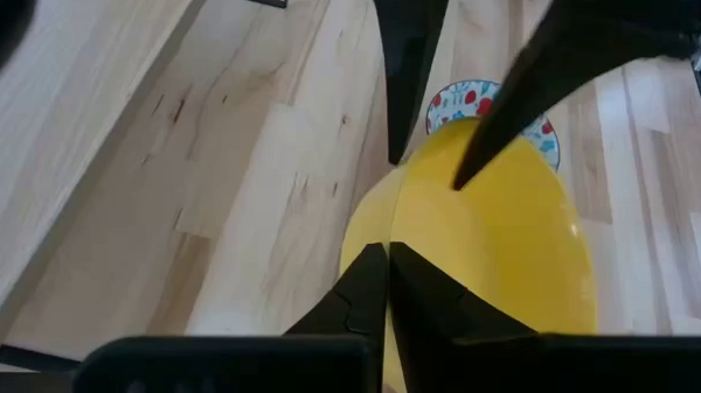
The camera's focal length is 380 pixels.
[INFO] camera proximity the point at (7, 113) vs the point at (247, 99): point at (7, 113)
[INFO] camera proximity the point at (162, 13) vs the point at (685, 34): point at (685, 34)
[INFO] camera proximity the point at (455, 289) vs the point at (210, 40): point at (455, 289)
[INFO] lens-to-point at (290, 303) distance (m): 0.29
